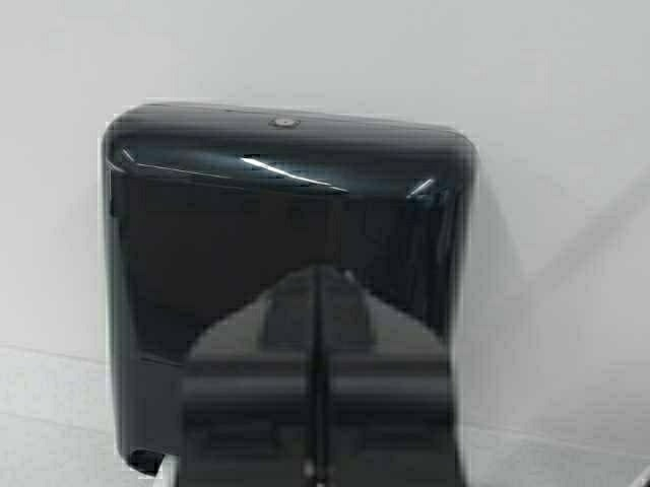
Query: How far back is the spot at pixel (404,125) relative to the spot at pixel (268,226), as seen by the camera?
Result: Approximately 0.08m
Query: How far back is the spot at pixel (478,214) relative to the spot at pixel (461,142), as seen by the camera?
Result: Approximately 0.10m
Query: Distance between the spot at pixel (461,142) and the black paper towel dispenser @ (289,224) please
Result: Approximately 0.15m
